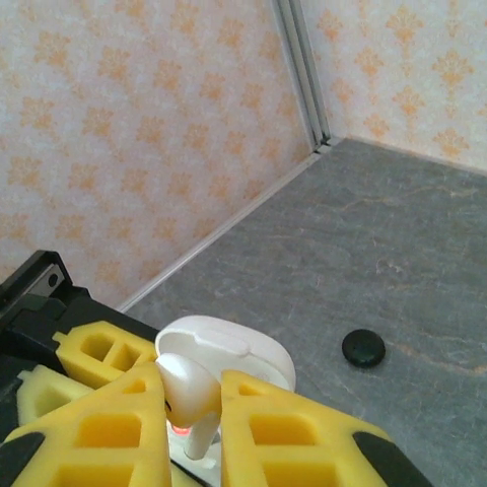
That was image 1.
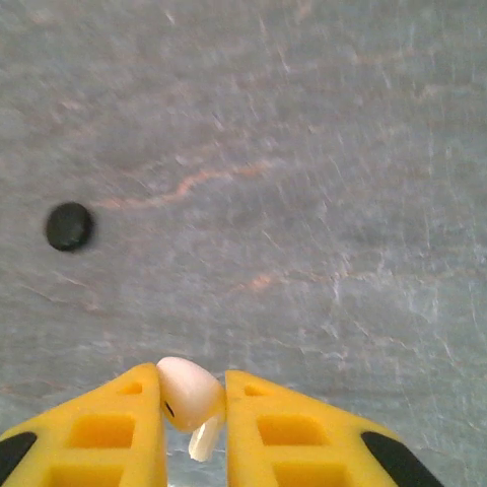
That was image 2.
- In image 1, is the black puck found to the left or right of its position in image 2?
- right
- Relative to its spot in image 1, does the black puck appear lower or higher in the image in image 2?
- higher
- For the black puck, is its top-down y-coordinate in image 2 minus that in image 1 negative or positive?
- negative
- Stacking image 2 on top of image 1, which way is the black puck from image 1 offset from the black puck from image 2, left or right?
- right
